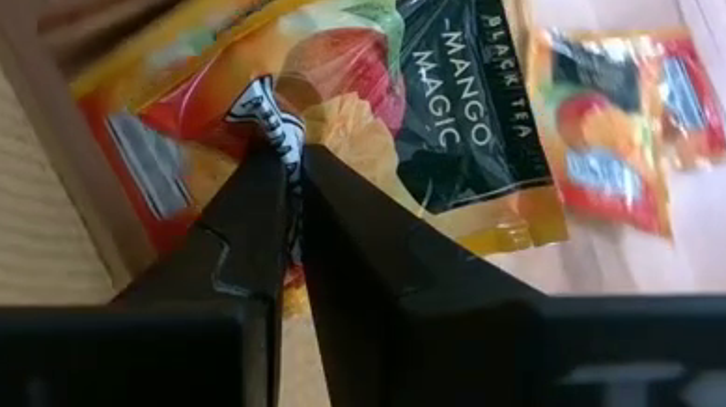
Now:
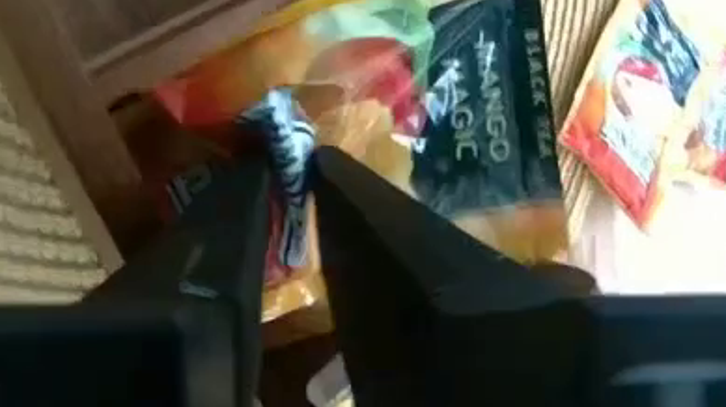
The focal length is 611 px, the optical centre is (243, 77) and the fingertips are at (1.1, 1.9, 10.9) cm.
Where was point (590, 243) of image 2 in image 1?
[587, 249]
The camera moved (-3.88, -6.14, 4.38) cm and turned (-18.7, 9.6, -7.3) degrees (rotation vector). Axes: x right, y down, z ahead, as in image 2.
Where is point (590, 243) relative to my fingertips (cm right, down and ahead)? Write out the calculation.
Same point in image 1: (587, 249)
Lens distortion: small
With the camera's turn undone = (587, 249) rotated by (18.7, -9.6, 7.3) degrees = (442, 72)
Shift in y = 72 − 243 = -171 px
Pixels from centre = 72 − 77 = -5 px
Depth = (focal length × move down − pixels from centre × move ahead) / shift = (611 × (-6.14) − (-5) × 4.38) / (-171) = (-3751.54 − (-21.9)) / (-171) = -3729.64 / (-171) = 21.8 cm
Right of the camera ≈ 12.6 cm
Down from the camera ≈ 6.0 cm
Offset = (right, down, depth) − fingertips = (12.6, 6.0, 21.8) − (1.1, 1.9, 10.9) = (11.5, 4.1, 10.9) cm
Would closing now pinch that exact spot? no
